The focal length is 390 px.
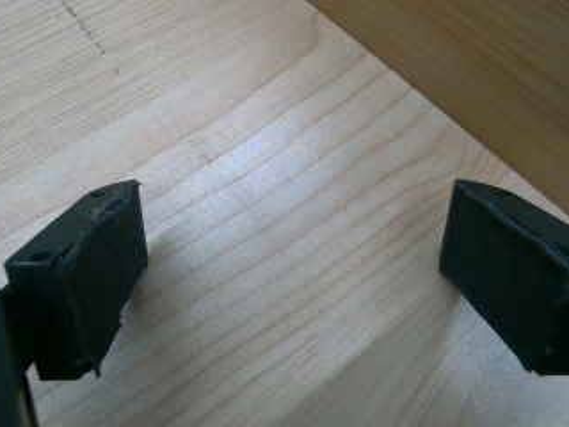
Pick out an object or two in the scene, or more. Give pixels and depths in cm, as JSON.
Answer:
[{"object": "box wall", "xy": [514, 88], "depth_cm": 10.0}]

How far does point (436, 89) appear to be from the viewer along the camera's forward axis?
0.393ft

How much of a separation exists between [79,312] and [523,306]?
78 millimetres

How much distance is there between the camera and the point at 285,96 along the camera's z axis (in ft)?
0.404

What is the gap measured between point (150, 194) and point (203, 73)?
0.046 metres

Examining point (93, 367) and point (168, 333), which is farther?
point (168, 333)

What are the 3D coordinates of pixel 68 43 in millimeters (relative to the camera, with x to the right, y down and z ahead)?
(-74, -58, 129)

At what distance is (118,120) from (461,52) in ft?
0.330

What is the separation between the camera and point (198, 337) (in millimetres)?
92

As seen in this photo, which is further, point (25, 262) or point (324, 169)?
point (324, 169)

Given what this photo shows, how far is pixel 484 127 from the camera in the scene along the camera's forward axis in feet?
0.374

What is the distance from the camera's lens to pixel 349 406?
8.8cm

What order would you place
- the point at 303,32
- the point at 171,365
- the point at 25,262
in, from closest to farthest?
the point at 25,262
the point at 171,365
the point at 303,32

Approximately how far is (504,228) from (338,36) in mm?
92

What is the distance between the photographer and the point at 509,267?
0.073m

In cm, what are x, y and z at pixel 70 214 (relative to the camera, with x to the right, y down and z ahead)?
(-4.2, 0.0, 7.3)

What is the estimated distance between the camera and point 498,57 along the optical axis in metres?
0.099

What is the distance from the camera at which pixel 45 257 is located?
61 mm
